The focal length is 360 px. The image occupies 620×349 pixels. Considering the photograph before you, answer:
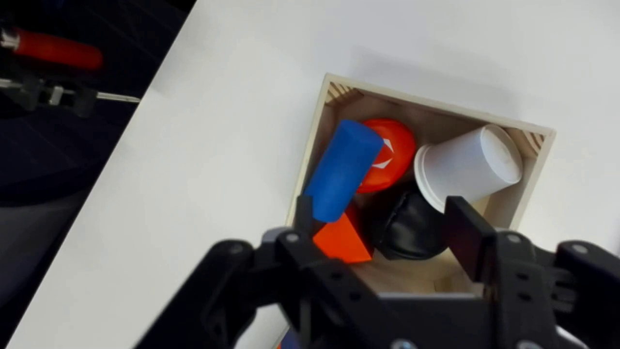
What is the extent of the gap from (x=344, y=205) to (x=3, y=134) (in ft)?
5.26

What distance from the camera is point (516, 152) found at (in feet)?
0.67

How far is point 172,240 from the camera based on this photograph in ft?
1.10

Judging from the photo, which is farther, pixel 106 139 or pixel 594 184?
pixel 106 139

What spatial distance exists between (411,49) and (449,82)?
37mm

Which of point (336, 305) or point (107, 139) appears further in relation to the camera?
point (107, 139)

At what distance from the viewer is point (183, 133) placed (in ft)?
1.04

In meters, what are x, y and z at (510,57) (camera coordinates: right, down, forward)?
(0.137, -0.082, 0.247)

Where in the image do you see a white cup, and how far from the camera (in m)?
[465,165], 0.204 m

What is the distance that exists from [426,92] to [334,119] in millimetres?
73

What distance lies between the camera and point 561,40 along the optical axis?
0.24 meters

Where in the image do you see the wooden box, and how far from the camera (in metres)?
[434, 105], 0.205 metres

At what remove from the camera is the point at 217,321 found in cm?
8.7

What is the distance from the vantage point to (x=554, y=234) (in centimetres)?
25.5

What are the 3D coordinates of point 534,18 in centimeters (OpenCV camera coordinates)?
(15.0, -10.7, 24.0)

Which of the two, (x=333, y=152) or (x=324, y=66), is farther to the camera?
(x=324, y=66)

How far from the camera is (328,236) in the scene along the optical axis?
0.822ft

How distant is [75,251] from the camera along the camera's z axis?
365mm

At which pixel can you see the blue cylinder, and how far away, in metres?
[345,170], 0.207 metres

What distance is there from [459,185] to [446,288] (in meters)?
0.08
